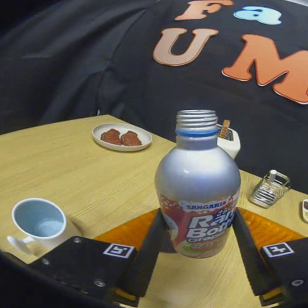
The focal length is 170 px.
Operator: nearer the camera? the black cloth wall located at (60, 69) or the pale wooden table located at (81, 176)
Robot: Closer: the pale wooden table
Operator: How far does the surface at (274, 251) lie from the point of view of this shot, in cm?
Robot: Roughly 5.8 cm from the viewpoint.
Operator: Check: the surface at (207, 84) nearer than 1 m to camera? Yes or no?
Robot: yes
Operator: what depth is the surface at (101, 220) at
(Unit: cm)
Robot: Its depth is about 28.9 cm.
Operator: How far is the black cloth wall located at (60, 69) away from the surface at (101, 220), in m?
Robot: Best guess: 0.835 m.
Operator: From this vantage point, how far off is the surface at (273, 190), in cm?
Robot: Maybe 37.4 cm.
